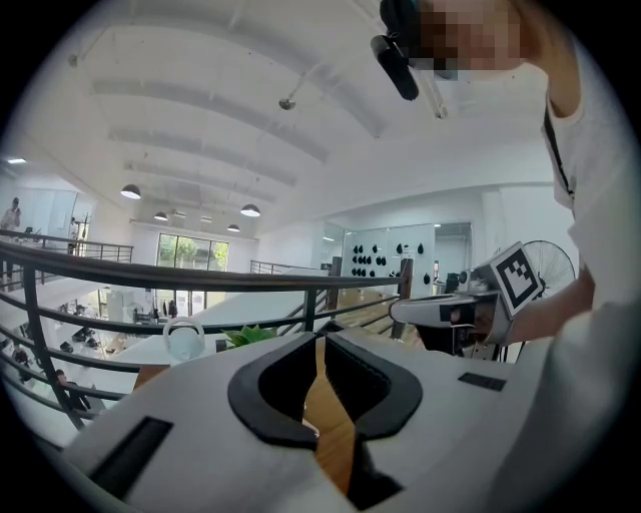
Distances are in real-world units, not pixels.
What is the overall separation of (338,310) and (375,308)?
3042 millimetres

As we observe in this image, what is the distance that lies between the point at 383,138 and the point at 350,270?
3859 millimetres

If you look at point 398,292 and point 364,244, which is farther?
point 364,244

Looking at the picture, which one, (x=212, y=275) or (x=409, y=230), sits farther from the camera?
(x=409, y=230)

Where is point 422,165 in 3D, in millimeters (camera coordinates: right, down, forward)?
(1516, -1384, 1824)

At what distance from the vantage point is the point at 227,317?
1.687m

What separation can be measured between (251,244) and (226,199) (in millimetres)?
2018

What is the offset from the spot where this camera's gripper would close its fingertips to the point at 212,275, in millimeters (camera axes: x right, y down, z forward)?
(-418, 12, 393)

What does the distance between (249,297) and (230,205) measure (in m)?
5.002

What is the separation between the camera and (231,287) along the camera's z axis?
0.550 meters

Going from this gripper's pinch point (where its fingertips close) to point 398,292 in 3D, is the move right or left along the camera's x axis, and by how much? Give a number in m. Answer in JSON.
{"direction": "right", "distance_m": 0.998}

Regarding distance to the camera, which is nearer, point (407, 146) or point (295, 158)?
point (407, 146)

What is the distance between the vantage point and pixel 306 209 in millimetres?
3863

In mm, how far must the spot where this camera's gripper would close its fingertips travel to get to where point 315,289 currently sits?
751

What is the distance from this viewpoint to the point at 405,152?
6.645 feet

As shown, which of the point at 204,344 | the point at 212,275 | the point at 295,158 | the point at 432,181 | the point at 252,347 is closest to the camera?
the point at 252,347

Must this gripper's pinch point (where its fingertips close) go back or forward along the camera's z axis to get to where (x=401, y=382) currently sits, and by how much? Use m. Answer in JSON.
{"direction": "back", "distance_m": 0.062}

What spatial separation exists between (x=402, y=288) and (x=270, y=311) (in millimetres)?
1834

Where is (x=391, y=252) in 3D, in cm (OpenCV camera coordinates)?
(200.9, -13.8, 412.3)

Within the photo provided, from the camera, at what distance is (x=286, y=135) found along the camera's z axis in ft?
9.036

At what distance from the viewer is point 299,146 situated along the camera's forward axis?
9.805 feet

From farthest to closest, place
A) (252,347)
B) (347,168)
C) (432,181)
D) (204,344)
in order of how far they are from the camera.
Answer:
(347,168) → (432,181) → (204,344) → (252,347)

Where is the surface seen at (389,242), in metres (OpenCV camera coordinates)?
(1.985, -0.434, 4.197)

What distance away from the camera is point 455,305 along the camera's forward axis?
0.131 meters

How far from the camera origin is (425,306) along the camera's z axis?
5.99 inches

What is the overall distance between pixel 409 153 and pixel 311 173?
8.512 ft

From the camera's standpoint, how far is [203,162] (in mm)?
3140
